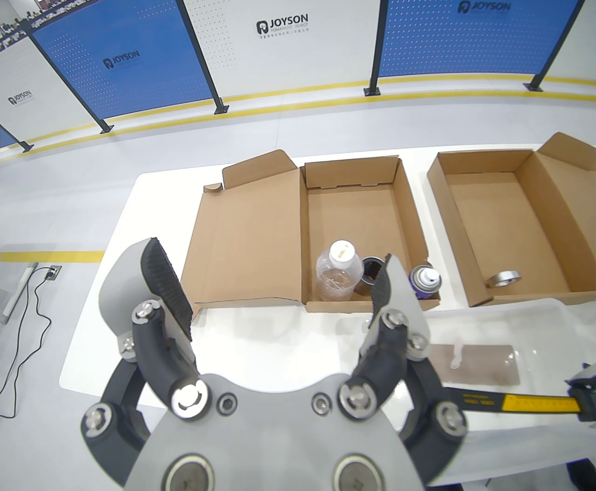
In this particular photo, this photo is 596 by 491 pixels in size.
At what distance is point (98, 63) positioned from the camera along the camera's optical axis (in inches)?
74.73

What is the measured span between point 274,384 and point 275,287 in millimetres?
167

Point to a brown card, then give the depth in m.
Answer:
[479,364], 0.340 m

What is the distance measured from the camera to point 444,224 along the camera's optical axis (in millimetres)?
455

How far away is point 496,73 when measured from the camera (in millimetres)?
1792

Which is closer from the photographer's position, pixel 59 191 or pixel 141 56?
pixel 141 56

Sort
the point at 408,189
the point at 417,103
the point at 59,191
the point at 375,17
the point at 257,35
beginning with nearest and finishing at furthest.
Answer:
the point at 408,189 → the point at 375,17 → the point at 257,35 → the point at 417,103 → the point at 59,191

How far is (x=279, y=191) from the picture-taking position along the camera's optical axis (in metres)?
0.497

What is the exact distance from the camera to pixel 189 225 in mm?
562

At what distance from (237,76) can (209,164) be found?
93.9cm

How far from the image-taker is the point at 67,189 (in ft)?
6.635

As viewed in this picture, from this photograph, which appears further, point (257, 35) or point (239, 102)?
point (239, 102)

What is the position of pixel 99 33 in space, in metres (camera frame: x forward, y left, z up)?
(1.672, 1.550, 1.833)

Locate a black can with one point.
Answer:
[369,274]

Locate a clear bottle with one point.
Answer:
[339,274]

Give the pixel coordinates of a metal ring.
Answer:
[503,279]

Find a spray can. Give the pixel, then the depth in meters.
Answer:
(424, 279), 0.316 meters

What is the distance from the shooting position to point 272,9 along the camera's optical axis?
5.107 ft

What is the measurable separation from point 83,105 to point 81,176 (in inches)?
36.07

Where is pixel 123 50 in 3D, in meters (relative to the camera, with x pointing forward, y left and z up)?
(1.818, 1.409, 1.760)

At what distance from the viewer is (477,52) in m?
1.664

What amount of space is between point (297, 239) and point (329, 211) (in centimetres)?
13.8
